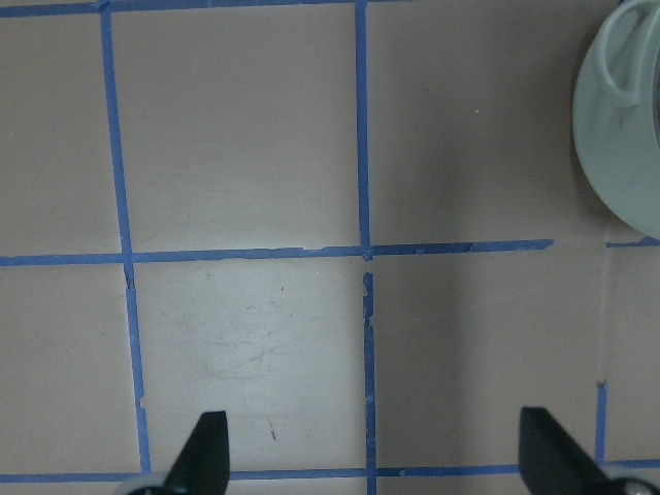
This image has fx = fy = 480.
Pixel <450, 80> has a depth from the camera of forty-five centimetres.
Pixel <446, 208> has a depth from the camera of forty-seven centimetres.
The direct distance between pixel <517, 96> and pixel <439, 384> works out to thirty centimetres.
